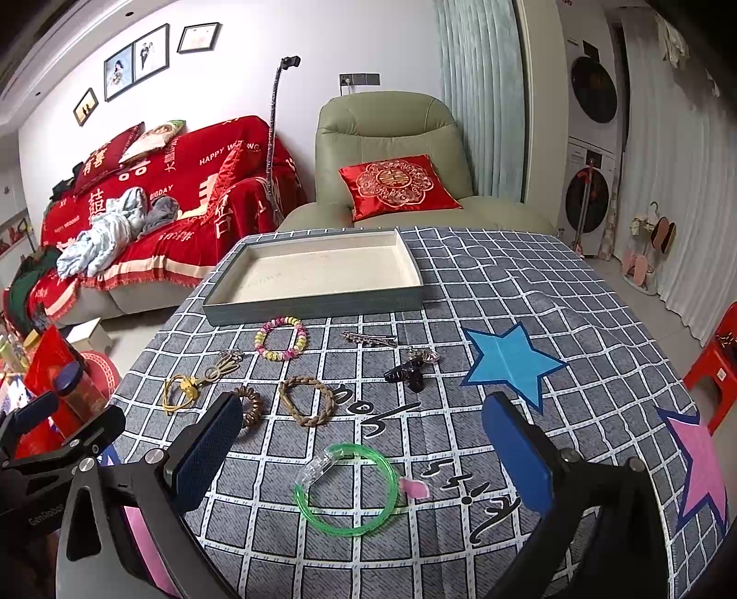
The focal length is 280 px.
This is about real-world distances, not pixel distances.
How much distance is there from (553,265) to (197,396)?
0.60 m

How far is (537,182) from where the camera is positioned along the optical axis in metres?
1.06

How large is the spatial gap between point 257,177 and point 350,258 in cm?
94.1

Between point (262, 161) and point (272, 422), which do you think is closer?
point (272, 422)

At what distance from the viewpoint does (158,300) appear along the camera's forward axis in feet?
3.66

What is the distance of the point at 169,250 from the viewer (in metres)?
0.99

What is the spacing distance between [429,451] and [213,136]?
5.950 feet

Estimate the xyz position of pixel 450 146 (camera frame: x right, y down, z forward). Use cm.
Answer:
(45.0, -84.7, 119.4)

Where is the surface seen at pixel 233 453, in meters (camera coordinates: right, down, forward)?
(-0.109, 0.119, 0.205)

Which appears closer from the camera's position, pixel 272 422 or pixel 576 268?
pixel 272 422

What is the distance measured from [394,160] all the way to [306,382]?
1139 millimetres

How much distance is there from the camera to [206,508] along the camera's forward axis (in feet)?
0.53

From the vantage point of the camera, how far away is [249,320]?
34.7 centimetres

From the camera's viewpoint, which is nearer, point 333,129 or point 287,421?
point 287,421

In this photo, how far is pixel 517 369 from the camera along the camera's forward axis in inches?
10.23

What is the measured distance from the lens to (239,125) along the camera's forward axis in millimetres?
1264

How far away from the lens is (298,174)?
164.7 centimetres

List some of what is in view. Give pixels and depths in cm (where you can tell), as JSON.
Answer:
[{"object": "red stool", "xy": [716, 360]}, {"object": "empty grey tray", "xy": [313, 307], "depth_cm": 33.9}, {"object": "brown coil hair tie", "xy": [255, 406]}, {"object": "silver clip", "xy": [368, 340], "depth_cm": 31.1}, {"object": "black clip", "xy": [408, 371], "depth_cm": 25.6}, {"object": "pink-yellow bead bracelet", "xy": [281, 337]}]
